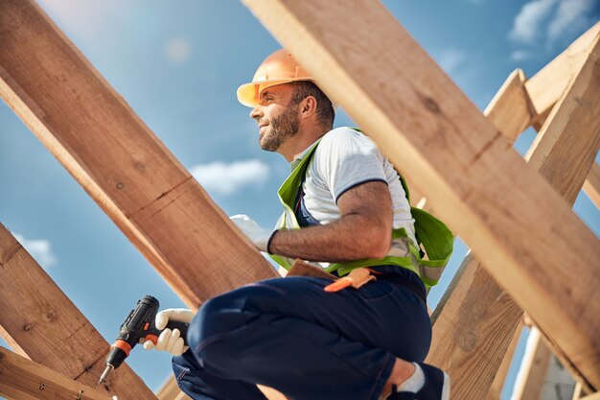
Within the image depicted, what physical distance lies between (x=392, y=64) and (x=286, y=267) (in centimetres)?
120

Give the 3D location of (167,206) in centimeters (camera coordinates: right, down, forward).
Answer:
(-37, 2, 169)

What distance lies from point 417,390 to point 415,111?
30.1 inches

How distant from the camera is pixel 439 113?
1.27 m

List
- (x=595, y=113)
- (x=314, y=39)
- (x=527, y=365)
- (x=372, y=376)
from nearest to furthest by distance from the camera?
(x=314, y=39) → (x=372, y=376) → (x=595, y=113) → (x=527, y=365)

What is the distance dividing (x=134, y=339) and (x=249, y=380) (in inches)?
36.0

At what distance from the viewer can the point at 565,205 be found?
4.31 feet

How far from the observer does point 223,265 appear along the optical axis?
1.69 m

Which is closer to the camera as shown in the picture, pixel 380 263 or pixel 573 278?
pixel 573 278

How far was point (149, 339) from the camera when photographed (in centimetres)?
236

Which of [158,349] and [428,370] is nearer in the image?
[428,370]

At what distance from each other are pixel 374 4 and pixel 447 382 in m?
1.03

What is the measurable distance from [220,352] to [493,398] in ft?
12.8

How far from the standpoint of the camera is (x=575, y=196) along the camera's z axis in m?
2.70

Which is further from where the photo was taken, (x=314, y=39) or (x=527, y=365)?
(x=527, y=365)

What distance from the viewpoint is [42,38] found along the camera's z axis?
1.81m

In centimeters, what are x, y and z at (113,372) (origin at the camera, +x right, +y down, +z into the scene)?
(-84, 78, 277)

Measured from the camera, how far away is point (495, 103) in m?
3.49

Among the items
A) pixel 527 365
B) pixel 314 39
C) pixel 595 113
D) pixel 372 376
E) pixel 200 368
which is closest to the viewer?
pixel 314 39

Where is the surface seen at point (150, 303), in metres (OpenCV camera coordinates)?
(-0.60, 0.41, 2.45)

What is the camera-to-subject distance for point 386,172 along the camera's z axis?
6.78 ft

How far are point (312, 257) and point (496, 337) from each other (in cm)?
104

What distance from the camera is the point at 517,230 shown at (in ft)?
4.11
